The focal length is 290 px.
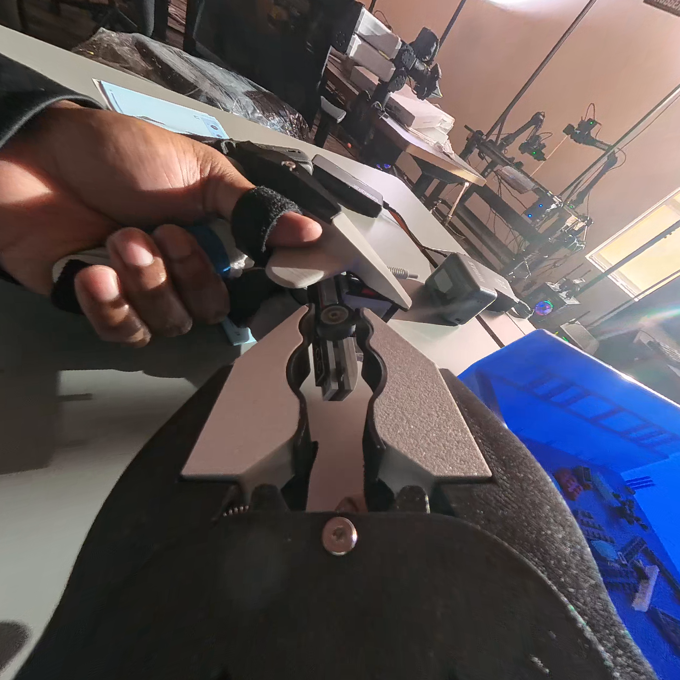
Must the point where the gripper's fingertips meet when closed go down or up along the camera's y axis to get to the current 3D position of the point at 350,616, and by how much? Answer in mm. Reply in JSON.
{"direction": "down", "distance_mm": 55}

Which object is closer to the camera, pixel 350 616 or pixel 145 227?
pixel 350 616

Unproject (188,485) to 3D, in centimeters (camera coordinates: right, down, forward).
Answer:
(-3.3, 3.1, 6.2)

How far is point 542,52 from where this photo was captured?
2832mm

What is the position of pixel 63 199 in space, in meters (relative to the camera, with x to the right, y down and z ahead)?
(-0.120, -0.061, 0.124)

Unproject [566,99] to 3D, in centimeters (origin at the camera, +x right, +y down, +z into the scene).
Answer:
(215.6, -228.7, 271.5)

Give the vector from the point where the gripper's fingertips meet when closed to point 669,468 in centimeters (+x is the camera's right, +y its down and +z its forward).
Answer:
(35.9, 15.5, 15.7)

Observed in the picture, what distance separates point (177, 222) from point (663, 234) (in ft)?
12.110

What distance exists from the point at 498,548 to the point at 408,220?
0.571 meters

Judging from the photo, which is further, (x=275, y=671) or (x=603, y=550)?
(x=603, y=550)

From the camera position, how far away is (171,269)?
13.7 centimetres

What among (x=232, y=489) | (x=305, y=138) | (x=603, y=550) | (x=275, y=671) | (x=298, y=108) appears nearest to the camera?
(x=275, y=671)

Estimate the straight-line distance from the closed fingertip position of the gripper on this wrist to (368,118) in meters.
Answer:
1.267

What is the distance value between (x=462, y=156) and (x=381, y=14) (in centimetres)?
248.1

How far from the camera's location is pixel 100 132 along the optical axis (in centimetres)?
11.8

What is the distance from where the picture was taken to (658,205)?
8.413 ft

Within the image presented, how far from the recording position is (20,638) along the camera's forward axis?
9.4 centimetres

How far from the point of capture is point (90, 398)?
14.3cm

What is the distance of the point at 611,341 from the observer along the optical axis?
1.923 metres

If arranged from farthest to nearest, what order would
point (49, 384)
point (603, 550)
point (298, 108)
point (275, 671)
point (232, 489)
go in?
point (298, 108) > point (603, 550) > point (49, 384) > point (232, 489) > point (275, 671)

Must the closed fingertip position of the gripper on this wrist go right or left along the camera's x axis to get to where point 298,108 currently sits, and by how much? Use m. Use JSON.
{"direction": "left", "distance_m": 0.158}

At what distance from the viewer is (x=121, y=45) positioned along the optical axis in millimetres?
723

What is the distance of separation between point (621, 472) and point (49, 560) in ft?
1.667

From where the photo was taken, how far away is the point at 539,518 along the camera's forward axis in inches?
2.28

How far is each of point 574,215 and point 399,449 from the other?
9.705 ft

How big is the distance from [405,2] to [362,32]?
4.072 m

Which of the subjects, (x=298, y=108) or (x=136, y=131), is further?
(x=298, y=108)
